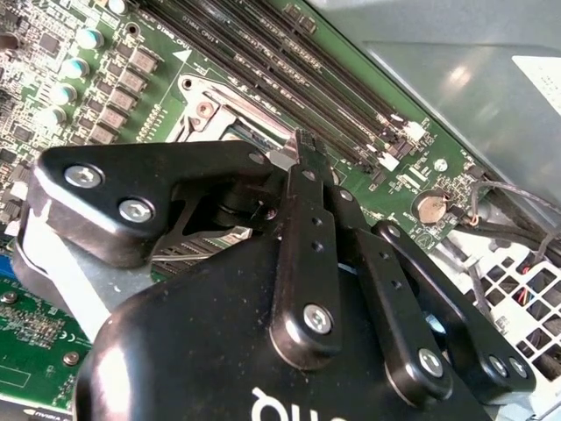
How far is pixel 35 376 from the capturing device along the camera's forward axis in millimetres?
163

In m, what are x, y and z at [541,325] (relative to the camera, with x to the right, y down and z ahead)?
(0.173, 0.077, 0.226)

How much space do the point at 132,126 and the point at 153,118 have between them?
12mm

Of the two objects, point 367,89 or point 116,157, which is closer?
point 116,157

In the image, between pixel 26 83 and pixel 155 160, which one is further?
pixel 26 83

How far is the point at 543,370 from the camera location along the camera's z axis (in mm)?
214

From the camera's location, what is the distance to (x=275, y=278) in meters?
0.08

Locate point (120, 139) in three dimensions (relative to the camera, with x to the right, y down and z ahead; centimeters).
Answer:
(-8.3, -3.6, 18.2)

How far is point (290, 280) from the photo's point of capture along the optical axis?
0.07 metres

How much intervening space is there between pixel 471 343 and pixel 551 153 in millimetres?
83

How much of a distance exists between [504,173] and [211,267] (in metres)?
0.21

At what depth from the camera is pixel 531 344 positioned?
225mm

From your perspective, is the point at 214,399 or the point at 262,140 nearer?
the point at 214,399

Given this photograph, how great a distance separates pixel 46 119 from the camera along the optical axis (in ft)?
0.54

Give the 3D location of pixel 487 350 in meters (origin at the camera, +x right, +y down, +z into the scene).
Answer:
(0.057, 0.039, 0.094)

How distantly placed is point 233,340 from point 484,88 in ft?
0.38

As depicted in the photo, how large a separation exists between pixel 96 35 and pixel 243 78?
2.69 inches

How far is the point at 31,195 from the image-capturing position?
0.241ft

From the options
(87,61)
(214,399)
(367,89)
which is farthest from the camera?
(367,89)

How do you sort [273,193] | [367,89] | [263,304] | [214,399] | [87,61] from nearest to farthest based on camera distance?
[214,399] < [263,304] < [273,193] < [87,61] < [367,89]

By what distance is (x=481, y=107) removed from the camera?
136 millimetres

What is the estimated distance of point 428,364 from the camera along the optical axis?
73 mm

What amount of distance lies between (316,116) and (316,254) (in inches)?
4.74
